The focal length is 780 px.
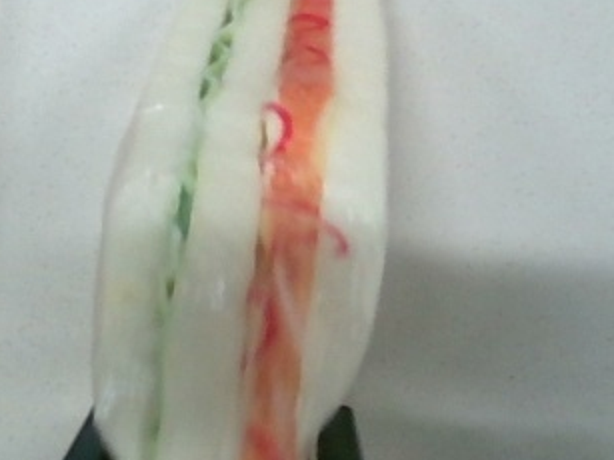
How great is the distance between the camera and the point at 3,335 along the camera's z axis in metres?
0.211

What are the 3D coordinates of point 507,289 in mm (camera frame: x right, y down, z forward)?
(53, 16, 210)

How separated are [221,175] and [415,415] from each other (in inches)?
4.34

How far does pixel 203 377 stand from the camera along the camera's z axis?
0.124 metres

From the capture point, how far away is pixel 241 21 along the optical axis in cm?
16.6

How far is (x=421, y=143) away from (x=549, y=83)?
0.121 ft

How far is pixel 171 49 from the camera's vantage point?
160 millimetres

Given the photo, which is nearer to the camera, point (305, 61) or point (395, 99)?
point (305, 61)

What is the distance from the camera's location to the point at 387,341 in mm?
211

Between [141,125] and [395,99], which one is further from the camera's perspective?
[395,99]

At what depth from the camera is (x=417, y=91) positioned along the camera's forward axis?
0.203 metres

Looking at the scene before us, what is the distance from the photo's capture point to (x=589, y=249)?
0.209 m

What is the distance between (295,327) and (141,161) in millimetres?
40

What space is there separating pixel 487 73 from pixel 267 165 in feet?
0.299

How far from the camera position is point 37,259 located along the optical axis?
20.9cm

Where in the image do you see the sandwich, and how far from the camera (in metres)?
(249,269), 0.127 metres

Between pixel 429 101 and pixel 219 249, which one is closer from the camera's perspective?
pixel 219 249

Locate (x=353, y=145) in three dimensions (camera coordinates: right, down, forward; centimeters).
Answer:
(0.8, -1.6, 14.3)
